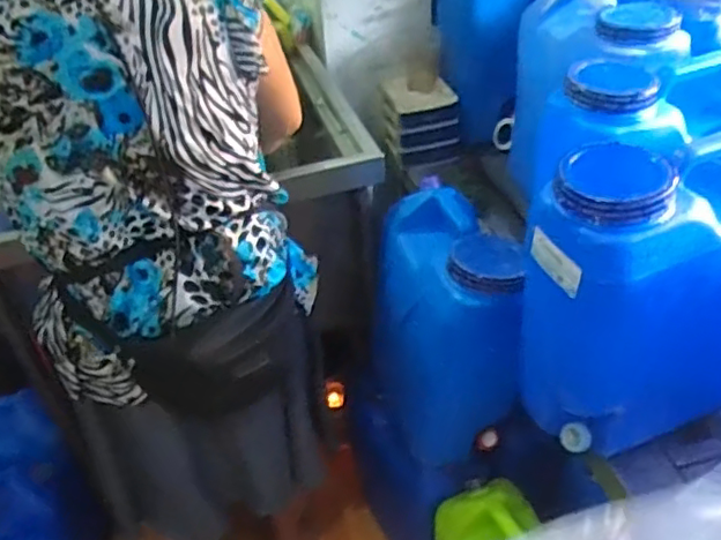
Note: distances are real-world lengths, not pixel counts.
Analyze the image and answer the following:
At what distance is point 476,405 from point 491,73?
724 millimetres

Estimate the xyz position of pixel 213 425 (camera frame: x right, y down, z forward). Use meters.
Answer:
(-0.229, 0.241, 1.048)

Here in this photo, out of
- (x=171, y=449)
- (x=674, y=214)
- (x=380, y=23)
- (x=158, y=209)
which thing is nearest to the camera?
(x=674, y=214)

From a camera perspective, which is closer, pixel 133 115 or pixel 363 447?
pixel 133 115

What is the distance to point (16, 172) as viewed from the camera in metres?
0.810

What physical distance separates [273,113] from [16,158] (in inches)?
14.85

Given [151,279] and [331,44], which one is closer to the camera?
[151,279]

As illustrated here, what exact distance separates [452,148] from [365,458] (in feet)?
2.327

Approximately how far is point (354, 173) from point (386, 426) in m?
0.506

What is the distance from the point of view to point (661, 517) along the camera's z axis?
0.313 metres

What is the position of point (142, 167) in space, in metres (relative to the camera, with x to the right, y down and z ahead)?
(-0.262, -0.123, 0.808)

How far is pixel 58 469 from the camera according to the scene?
1350 mm

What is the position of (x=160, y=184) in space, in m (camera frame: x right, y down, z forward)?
(-0.245, -0.105, 0.824)

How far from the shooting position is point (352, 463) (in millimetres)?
1510

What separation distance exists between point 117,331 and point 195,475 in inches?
13.99

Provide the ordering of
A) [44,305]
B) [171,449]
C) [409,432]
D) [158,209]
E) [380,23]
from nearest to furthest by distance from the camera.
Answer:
1. [158,209]
2. [44,305]
3. [171,449]
4. [409,432]
5. [380,23]

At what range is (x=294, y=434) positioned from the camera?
1.148m

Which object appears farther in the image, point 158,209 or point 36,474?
point 36,474

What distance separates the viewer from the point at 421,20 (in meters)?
1.431

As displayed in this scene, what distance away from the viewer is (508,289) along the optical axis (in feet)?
3.199

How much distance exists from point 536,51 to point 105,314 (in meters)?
0.851

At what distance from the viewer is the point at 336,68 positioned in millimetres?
1486

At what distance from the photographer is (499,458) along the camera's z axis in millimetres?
1282
